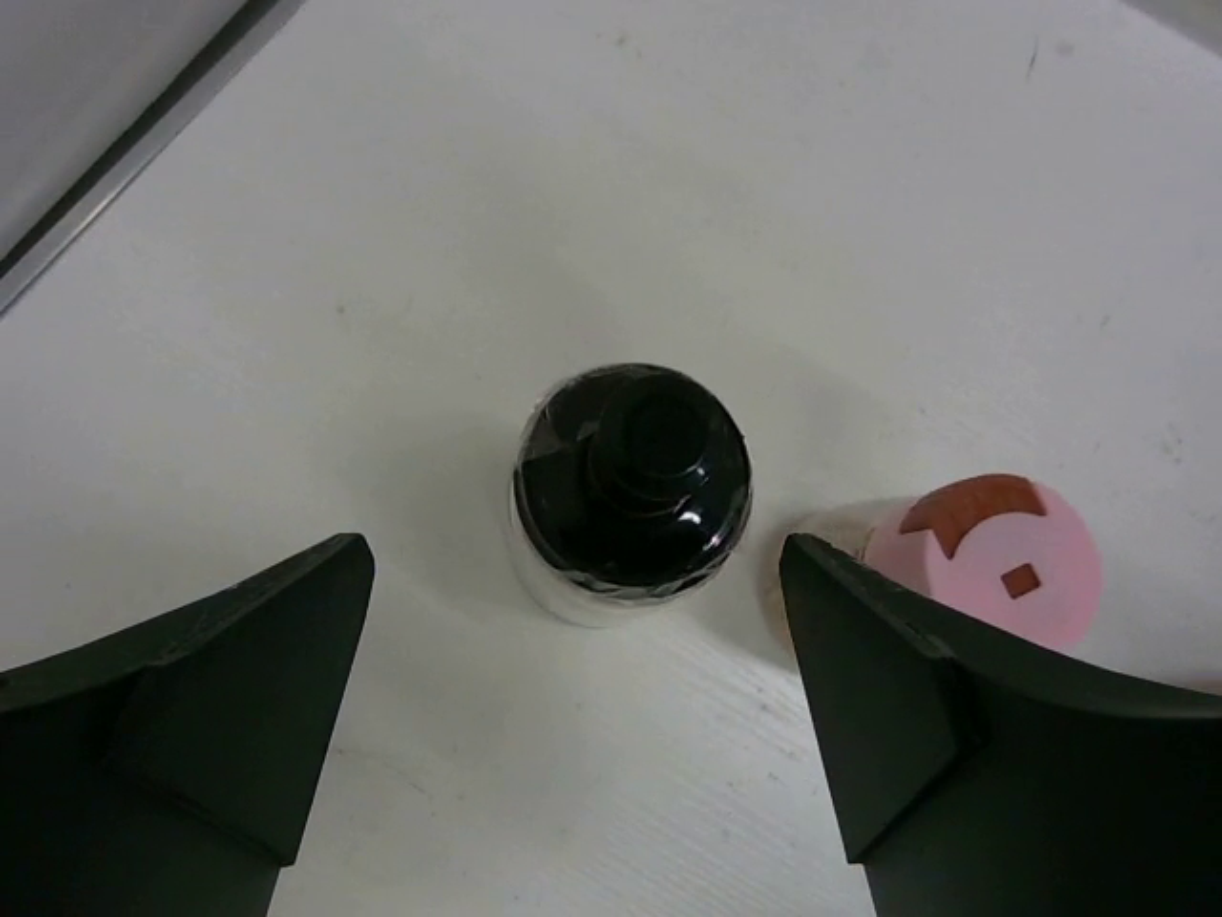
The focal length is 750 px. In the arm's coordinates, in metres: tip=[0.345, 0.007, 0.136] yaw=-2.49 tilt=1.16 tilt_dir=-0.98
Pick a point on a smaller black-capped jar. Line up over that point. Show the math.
Smaller black-capped jar: pixel (631, 495)
Where the gripper would land: (565, 567)
Offset right in the picture ~ 0.012 m
Offset up in the picture ~ 0.011 m
Picture right, in the arm's axes = (cos(yaw), sin(yaw)) = (cos(-2.49), sin(-2.49)) = (-0.795, -0.606)
Picture up, in the arm's axes = (-sin(yaw), cos(yaw)) = (0.606, -0.795)
Move = offset right * picture right + offset up * picture up = 0.012 * (-0.795, -0.606) + 0.011 * (0.606, -0.795) = (-0.003, -0.016) m
Target = tip + move = (0.345, 0.007) + (-0.003, -0.016) = (0.342, -0.009) m
Length of the move = sqrt((-0.003)**2 + (-0.016)**2) = 0.016 m
Lined up already (within 0.02 m)? 0.016 < 0.02, so yes
